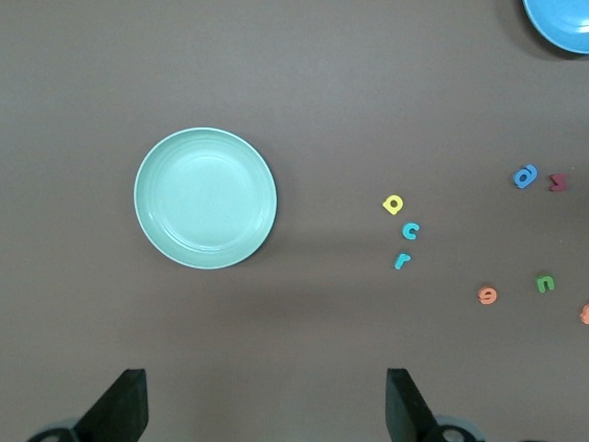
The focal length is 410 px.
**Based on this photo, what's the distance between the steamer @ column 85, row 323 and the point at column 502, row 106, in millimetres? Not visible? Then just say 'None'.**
None

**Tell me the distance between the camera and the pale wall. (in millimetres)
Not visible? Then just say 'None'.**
None

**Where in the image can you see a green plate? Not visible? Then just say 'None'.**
column 205, row 200

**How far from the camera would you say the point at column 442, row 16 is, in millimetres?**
Around 540mm

